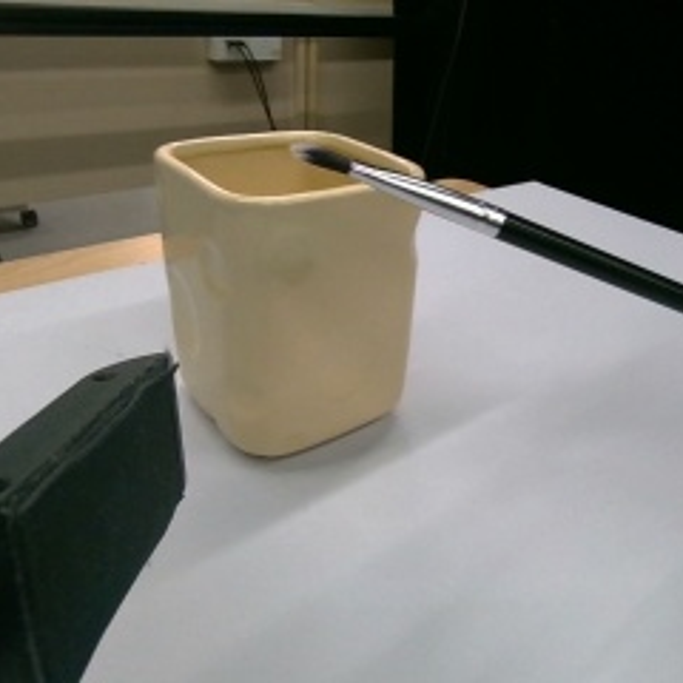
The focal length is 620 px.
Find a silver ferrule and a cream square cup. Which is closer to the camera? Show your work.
Silver ferrule: pixel (431, 197), depth ≈ 15.4 cm
Cream square cup: pixel (288, 251), depth ≈ 19.9 cm
Compare the depths: 15.4 < 19.9
Answer: silver ferrule
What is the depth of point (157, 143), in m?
1.388
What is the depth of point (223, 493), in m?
0.231
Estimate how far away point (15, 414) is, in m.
0.261
